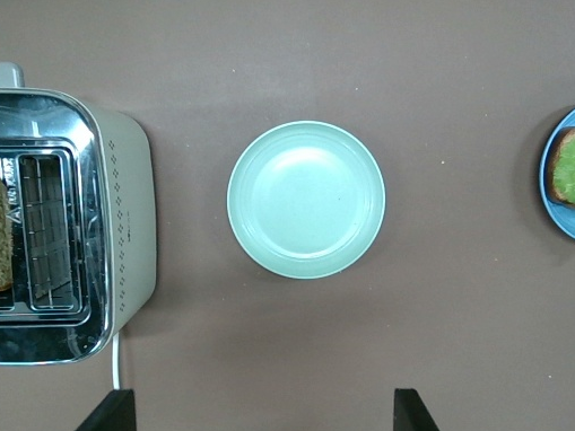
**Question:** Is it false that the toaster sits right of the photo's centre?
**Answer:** yes

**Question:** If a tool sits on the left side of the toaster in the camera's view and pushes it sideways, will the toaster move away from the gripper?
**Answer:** no

